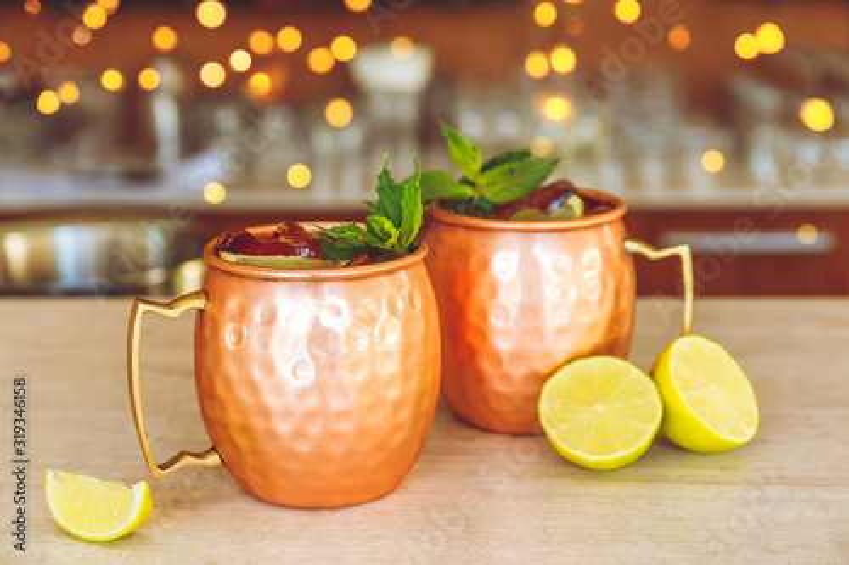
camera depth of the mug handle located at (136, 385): 54.4 cm
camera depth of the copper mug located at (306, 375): 53.8 cm
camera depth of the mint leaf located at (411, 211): 55.5 cm
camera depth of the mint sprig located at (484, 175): 63.3 cm
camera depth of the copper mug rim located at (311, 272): 53.2 cm
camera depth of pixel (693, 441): 60.6 cm
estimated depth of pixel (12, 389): 69.8 cm
